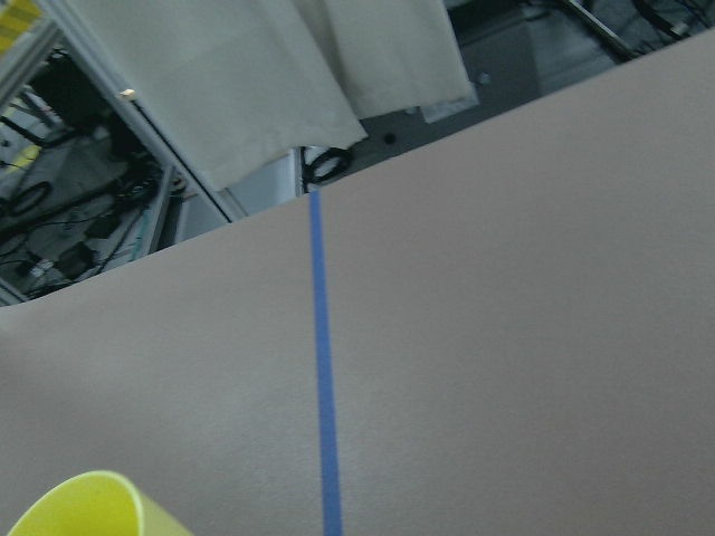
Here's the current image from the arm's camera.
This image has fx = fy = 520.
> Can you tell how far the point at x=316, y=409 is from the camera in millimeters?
323
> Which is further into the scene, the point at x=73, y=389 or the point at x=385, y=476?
point at x=73, y=389
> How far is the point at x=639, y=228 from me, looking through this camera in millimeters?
315
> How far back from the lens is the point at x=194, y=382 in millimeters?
384
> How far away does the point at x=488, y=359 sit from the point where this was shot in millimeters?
295
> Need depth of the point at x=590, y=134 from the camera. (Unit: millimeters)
392
